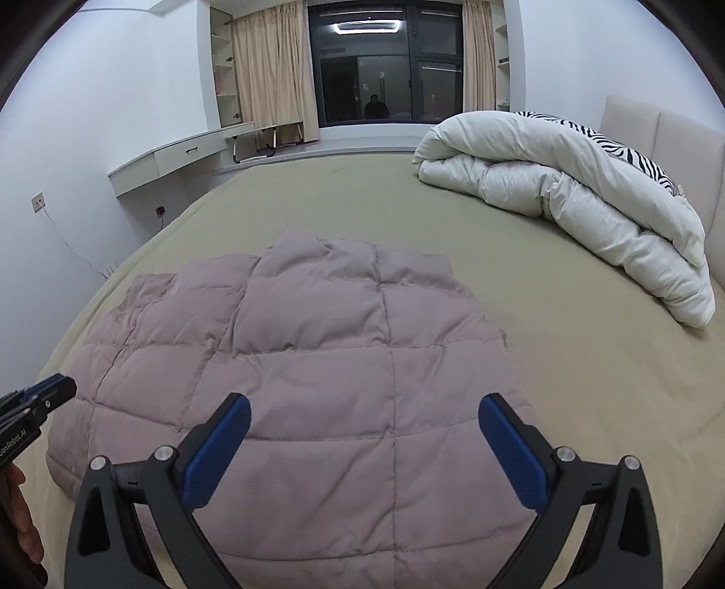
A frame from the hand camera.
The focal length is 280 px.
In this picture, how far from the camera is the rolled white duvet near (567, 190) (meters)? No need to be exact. about 0.39 m
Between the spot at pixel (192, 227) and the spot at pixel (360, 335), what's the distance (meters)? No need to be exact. about 0.64 m
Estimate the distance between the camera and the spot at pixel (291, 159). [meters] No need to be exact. about 1.57 m
